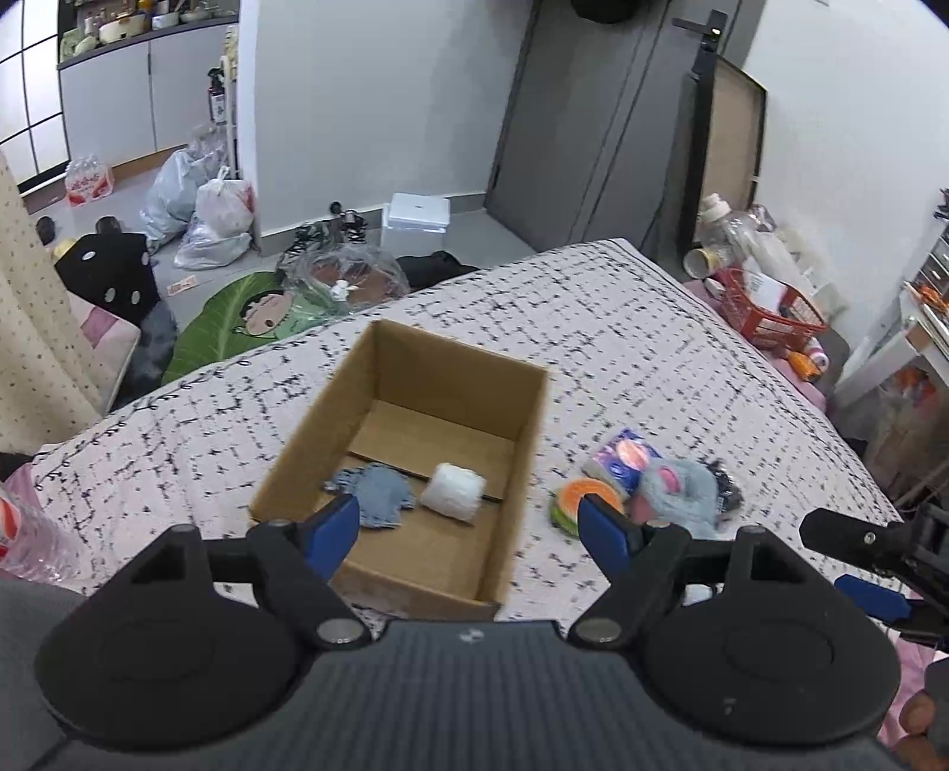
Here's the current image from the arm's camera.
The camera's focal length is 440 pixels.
Using the camera axes x right, y down, z forward, what are the x, y, z coordinates of the grey plush mouse in inches?
Answer: [7.0, 3.2, 13.2]
Determine the 3D coordinates of the white fluffy roll in the camera frame, defined as x right, y down, z forward, and express them in inches.
Answer: [-0.5, 2.8, 12.8]
Relative to the camera, where is the blue packet? Axes are x right, y down, z forward; units are inches.
Answer: [5.7, 2.3, 15.3]
